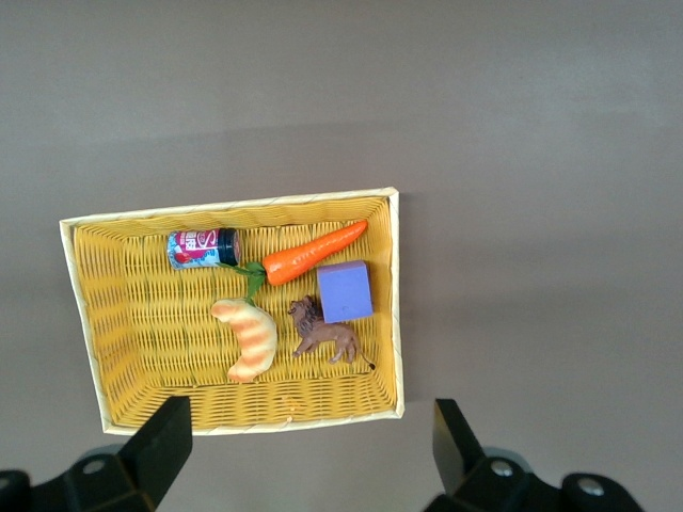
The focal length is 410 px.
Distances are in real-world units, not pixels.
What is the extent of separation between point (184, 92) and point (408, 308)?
401 millimetres

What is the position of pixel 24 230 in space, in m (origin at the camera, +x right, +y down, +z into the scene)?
(-0.418, -0.035, 0.534)

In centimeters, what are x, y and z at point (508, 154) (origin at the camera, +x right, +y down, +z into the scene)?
(21.3, -13.4, 53.2)

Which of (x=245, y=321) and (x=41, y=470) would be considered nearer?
(x=245, y=321)

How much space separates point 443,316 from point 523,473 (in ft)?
1.56

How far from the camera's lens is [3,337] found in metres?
0.56

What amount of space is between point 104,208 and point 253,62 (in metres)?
0.27

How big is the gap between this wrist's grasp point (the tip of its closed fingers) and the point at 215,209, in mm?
356

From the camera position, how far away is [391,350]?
51.3 centimetres

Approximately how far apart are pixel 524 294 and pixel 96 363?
1.845ft

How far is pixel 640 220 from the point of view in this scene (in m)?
0.55

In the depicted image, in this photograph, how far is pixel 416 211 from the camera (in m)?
0.54

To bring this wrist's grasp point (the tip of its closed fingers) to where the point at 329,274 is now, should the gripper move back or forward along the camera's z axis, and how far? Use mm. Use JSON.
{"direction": "forward", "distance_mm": 330}

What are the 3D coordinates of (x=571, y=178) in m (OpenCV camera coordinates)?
(0.299, -0.104, 0.539)

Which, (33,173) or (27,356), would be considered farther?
(27,356)

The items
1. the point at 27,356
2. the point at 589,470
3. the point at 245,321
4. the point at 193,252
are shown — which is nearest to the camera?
the point at 193,252

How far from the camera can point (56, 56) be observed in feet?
1.63

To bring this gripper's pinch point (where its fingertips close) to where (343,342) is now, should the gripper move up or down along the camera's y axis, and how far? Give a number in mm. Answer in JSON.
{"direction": "down", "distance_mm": 52}

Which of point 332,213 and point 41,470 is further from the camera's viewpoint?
point 41,470

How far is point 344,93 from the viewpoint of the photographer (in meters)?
0.51

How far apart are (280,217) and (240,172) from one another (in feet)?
0.27

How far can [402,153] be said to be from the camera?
1.733ft

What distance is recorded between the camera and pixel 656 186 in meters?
0.54

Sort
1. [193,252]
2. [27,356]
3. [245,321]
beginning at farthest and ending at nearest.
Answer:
[27,356]
[245,321]
[193,252]

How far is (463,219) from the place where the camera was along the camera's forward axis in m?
0.55

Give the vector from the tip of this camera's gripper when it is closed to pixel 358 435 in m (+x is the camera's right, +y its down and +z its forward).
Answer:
(0.031, 0.200, 0.437)

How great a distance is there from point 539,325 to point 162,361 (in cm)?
52.6
